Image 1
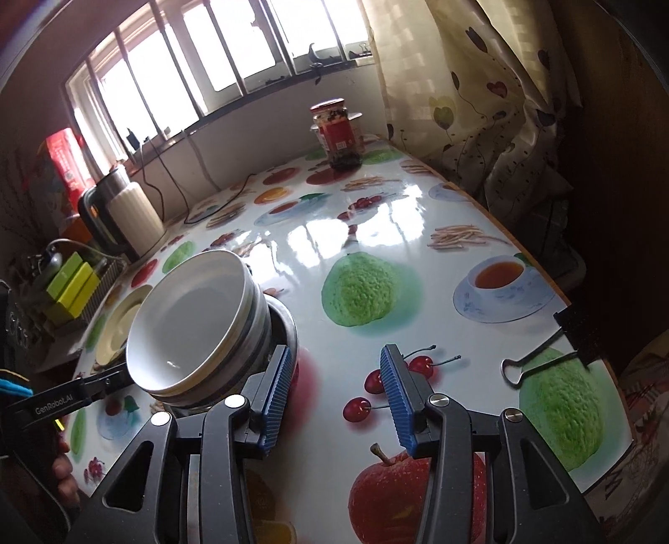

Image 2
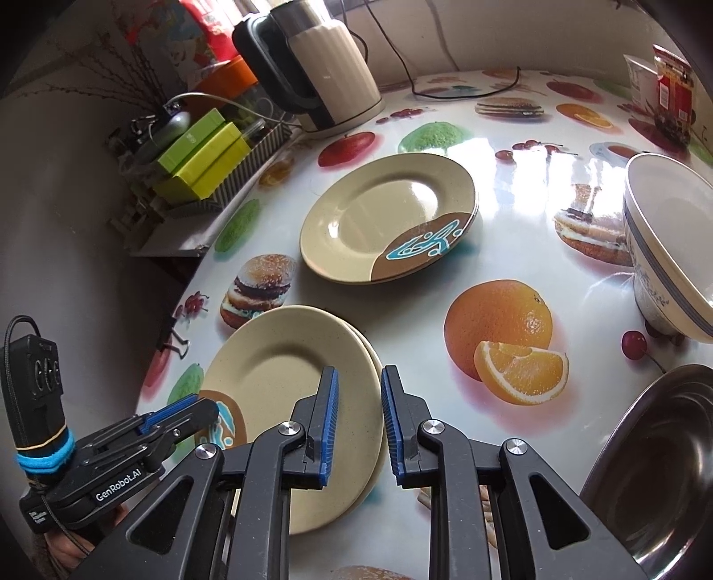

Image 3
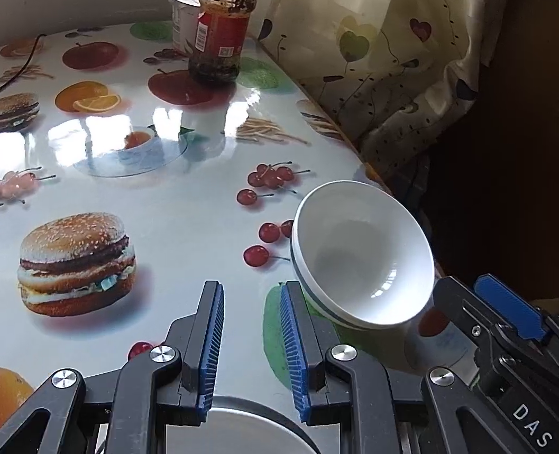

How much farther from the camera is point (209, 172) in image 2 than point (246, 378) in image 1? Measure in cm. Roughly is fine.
27 cm.
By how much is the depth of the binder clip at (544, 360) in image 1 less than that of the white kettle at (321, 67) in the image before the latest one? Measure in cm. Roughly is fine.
14 cm.
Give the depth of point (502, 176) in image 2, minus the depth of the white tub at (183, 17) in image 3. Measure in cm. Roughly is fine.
-15 cm.
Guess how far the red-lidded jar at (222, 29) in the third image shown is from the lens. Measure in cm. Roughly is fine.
30 cm.
